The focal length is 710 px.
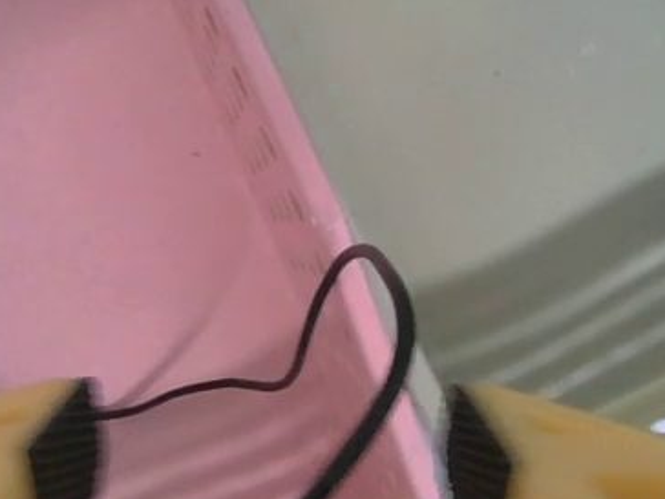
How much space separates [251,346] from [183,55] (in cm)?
9.3

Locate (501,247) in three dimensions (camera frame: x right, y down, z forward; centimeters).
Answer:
(5.3, -0.1, 23.3)

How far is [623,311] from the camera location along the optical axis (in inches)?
9.43

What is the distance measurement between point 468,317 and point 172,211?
9.9cm

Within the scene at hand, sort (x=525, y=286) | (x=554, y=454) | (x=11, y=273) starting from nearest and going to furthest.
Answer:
(x=554, y=454) < (x=11, y=273) < (x=525, y=286)

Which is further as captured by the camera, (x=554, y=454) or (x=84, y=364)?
(x=84, y=364)

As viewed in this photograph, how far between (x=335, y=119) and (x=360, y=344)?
0.097 metres

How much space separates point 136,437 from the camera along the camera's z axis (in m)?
0.223

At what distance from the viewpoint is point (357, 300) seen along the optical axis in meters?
0.145

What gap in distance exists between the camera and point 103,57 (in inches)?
8.37

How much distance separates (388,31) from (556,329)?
0.358ft

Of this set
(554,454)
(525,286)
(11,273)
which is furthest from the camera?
(525,286)

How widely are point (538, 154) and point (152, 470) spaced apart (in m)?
0.158

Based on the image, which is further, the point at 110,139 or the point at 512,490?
the point at 110,139

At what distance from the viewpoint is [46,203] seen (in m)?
0.214

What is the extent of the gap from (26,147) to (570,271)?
0.177m

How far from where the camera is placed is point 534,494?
7.7 centimetres

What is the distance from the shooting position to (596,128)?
235mm

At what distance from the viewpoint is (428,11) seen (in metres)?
0.225

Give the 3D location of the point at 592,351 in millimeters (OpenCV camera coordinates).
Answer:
(83, 32, 239)

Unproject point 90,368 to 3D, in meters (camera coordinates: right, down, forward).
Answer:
(-0.076, 0.037, 0.219)

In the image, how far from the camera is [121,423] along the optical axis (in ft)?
0.730

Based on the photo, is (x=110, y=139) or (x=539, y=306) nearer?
(x=110, y=139)
